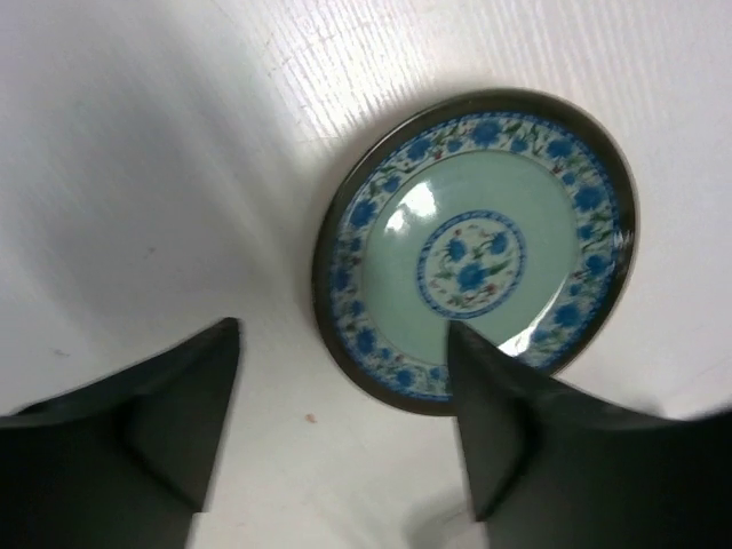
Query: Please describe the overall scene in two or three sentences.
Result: A round, glossy dish with a floral border and a matching floral medallion at its centre rests on a pale surface. Two dark gripper fingers extend into view from the bottom of the image, and one of them overlaps the edge of the dish.
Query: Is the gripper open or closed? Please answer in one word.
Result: Open
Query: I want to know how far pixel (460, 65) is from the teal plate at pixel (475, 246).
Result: 7.7cm
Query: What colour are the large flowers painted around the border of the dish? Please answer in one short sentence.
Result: The large flowers are blue.
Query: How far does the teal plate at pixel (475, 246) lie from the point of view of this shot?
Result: 20.4cm
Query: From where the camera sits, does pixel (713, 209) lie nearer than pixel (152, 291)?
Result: No
